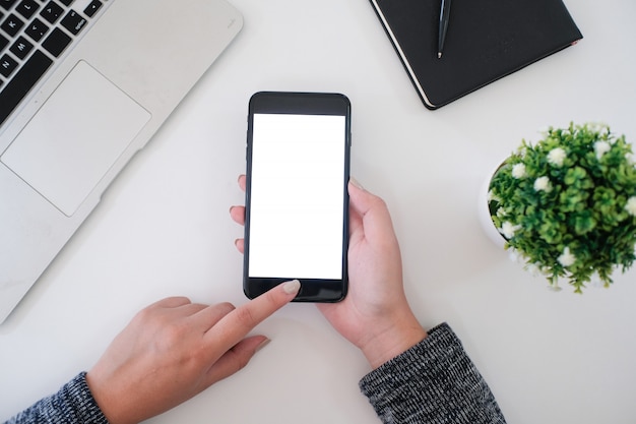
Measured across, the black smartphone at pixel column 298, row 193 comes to 3.0 inches.
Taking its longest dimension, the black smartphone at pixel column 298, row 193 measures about 6.1 inches.
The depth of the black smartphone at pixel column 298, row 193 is 17.4 inches.
